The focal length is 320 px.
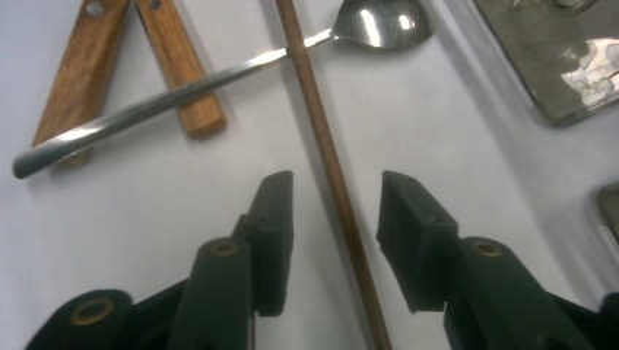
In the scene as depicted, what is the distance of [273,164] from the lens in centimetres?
12.9

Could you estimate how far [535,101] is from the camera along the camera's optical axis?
13.8 centimetres

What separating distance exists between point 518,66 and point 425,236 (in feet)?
0.378

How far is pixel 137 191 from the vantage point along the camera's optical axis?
0.124 m

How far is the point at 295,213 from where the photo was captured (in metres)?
0.125

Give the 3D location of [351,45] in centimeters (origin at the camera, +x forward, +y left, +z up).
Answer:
(14.4, -1.9, 5.9)

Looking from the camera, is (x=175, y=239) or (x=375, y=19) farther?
(x=375, y=19)

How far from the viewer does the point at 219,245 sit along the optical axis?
0.225 feet

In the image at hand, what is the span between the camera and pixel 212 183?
126 mm

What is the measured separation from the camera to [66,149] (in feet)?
0.369

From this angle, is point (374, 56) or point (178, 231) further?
point (374, 56)

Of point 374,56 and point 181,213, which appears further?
point 374,56

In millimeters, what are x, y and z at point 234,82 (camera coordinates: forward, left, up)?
(137, 32, 40)

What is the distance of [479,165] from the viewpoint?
134 mm

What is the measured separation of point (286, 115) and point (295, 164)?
0.022 metres

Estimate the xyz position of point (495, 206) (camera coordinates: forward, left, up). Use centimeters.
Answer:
(13.0, -7.7, -1.3)

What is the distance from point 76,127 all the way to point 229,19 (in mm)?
78

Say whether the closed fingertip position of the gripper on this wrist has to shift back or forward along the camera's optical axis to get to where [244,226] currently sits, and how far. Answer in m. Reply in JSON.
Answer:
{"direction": "back", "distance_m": 0.038}

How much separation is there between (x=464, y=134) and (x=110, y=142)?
14.8 centimetres

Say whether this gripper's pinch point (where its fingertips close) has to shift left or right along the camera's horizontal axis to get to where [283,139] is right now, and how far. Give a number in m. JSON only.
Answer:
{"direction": "left", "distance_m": 0.019}

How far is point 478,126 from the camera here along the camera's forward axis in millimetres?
138

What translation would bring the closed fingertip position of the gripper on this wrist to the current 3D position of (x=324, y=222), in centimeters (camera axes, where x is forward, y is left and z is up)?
(1.2, 0.3, -1.2)

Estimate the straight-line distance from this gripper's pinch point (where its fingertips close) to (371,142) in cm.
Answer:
3.4

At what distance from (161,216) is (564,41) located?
165 millimetres
